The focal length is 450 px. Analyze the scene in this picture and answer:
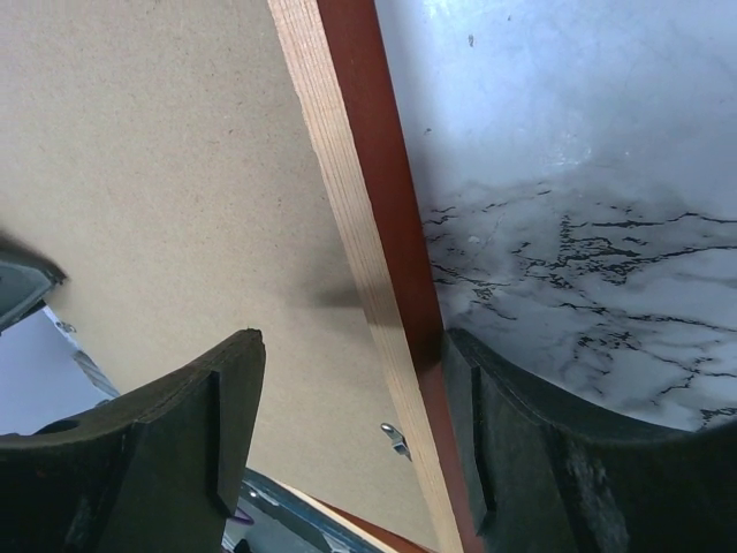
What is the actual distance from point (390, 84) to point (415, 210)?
34 millimetres

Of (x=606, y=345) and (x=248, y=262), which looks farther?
(x=248, y=262)

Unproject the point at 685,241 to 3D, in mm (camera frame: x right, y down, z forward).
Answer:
(65, -8, 92)

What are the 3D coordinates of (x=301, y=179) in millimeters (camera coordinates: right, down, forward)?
(-21, -30, 134)

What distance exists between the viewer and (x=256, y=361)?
0.455 feet

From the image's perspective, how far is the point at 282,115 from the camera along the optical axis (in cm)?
12.5

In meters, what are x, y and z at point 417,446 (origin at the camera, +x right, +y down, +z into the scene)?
(0.017, 0.062, 0.166)

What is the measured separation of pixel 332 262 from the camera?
0.484ft

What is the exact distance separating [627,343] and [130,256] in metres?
0.219

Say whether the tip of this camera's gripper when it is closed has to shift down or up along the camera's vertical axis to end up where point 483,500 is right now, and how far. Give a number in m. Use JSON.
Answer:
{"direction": "down", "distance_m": 0.031}

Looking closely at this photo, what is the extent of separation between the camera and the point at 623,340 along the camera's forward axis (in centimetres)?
11.4

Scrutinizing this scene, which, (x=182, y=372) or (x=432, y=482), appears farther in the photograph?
(x=432, y=482)

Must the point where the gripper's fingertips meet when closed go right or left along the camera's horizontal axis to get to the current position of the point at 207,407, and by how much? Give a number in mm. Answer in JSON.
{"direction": "left", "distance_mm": 29}

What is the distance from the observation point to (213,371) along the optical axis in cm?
10.3

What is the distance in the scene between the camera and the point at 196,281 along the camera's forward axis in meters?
0.203

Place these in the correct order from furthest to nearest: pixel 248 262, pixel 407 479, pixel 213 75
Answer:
pixel 407 479, pixel 248 262, pixel 213 75

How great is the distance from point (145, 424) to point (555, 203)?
0.095m

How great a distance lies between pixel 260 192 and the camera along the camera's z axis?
0.480 ft

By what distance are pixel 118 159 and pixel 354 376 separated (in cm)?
13.0

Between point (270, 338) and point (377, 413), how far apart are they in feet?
0.183

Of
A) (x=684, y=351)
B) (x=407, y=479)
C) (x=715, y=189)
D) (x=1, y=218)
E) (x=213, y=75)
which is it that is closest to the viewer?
(x=715, y=189)

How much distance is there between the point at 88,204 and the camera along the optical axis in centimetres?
22.0

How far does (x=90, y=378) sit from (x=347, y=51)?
84.8cm

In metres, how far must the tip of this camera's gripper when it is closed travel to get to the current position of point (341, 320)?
0.015

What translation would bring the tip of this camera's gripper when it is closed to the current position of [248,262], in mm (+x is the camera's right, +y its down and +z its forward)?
(-41, -26, 23)

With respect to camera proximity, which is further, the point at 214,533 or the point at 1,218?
the point at 1,218

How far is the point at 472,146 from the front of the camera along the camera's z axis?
0.109 m
